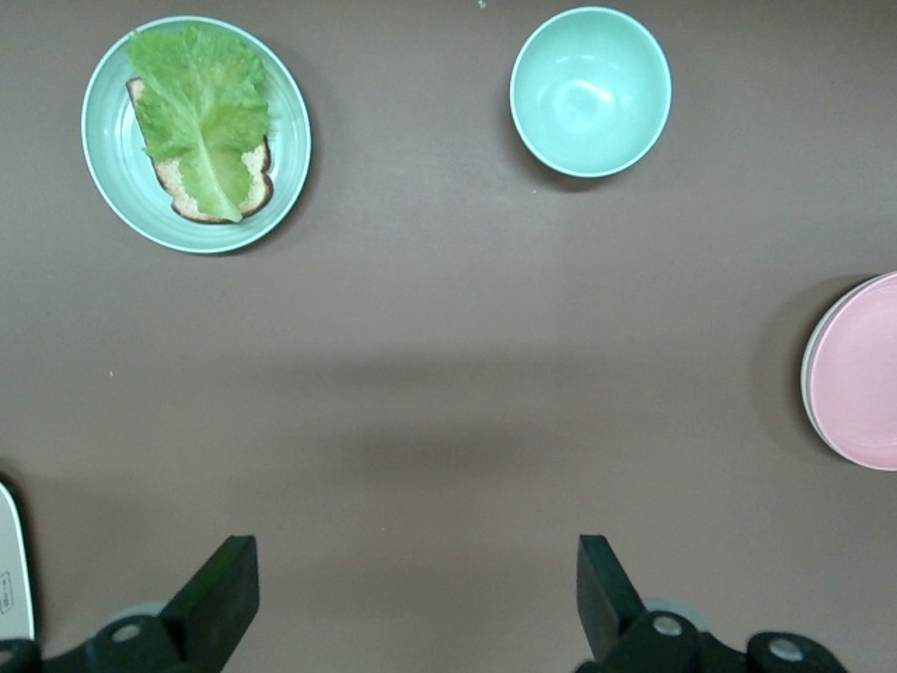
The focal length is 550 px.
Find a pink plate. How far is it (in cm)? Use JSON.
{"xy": [848, 377], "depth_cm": 52.7}
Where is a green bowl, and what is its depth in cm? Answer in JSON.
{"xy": [590, 77], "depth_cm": 48.2}
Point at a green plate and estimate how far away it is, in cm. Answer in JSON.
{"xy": [119, 167], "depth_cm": 48.6}
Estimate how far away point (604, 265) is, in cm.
52.0
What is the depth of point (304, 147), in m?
0.49
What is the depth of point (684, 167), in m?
0.51
